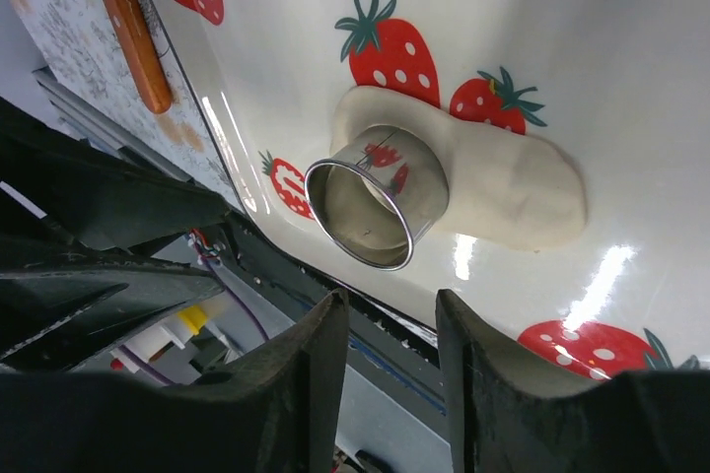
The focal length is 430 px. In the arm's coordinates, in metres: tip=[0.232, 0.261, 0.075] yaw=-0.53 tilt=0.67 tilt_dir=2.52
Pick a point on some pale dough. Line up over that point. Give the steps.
Pale dough: pixel (517, 192)
Where the gripper would land: (484, 199)
Error right in the image ~ 0.013 m
Error up in the image ~ 0.010 m
Image right, in the arm's axes = (cos(yaw), sin(yaw)) = (cos(-0.53), sin(-0.53)) = (0.863, -0.506)
Image up, in the arm's axes = (-sin(yaw), cos(yaw)) = (0.506, 0.863)
Move = error right * image right + error up * image up = 0.013 * (0.863, -0.506) + 0.010 * (0.506, 0.863) = (0.016, 0.002) m
New position = tip + move = (0.232, 0.261) + (0.016, 0.002) = (0.248, 0.263) m
Length of the move = sqrt(0.016**2 + 0.002**2) = 0.016 m
Lined up already (within 0.02 m)? 0.016 < 0.02, so yes
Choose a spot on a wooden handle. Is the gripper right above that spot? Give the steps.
Wooden handle: pixel (136, 33)
Where the gripper would land: (484, 199)
Error right in the image ~ -0.268 m
Error up in the image ~ 0.011 m
Image right, in the arm's axes = (cos(yaw), sin(yaw)) = (cos(-0.53), sin(-0.53)) = (0.863, -0.506)
Image up, in the arm's axes = (-sin(yaw), cos(yaw)) = (0.506, 0.863)
Move = error right * image right + error up * image up = -0.268 * (0.863, -0.506) + 0.011 * (0.506, 0.863) = (-0.226, 0.145) m
New position = tip + move = (0.232, 0.261) + (-0.226, 0.145) = (0.006, 0.406) m
Length of the move = sqrt((-0.226)**2 + 0.145**2) = 0.269 m
Lined up (within 0.02 m)? 0.269 >= 0.02, so no
